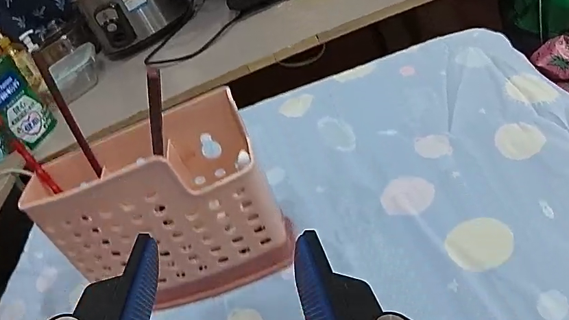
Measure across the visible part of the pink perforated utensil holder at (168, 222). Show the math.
Physical size ≈ 15.8 cm
Edges: (117, 132), (189, 302)
Size in the image = √((189 - 117)² + (302 - 132)²) = 185 px
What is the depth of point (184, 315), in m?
0.343
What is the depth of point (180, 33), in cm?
92.4
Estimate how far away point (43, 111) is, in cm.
81.5
